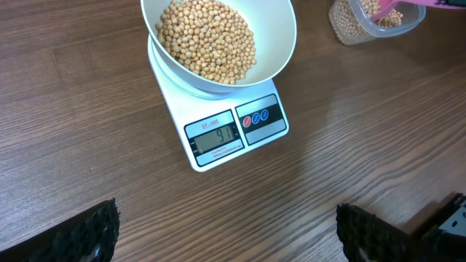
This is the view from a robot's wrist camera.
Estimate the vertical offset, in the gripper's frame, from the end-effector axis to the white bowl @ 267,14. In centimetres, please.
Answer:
7.4 cm up
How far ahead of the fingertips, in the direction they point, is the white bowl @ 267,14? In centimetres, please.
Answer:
26.2 cm
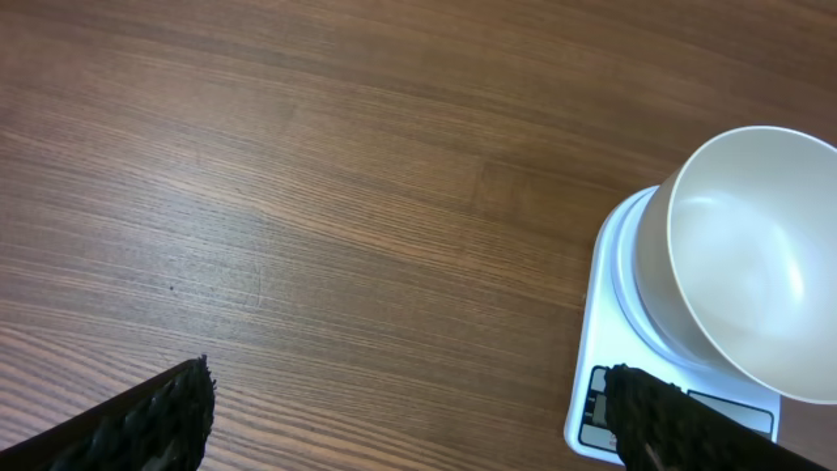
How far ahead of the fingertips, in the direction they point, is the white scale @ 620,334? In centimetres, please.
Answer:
17.5 cm
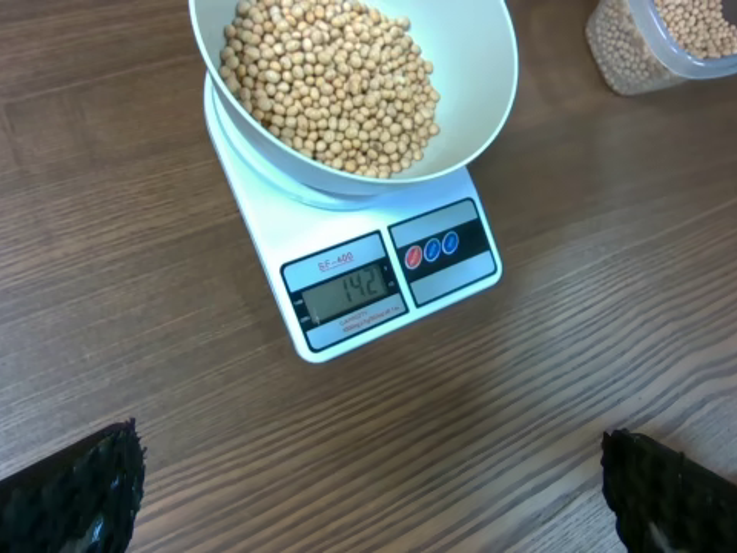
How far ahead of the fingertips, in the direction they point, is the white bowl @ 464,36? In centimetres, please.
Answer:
25.9 cm
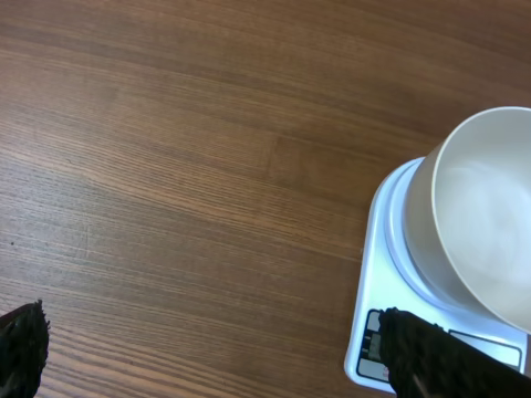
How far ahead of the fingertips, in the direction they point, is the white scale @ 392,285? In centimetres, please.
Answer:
17.3 cm
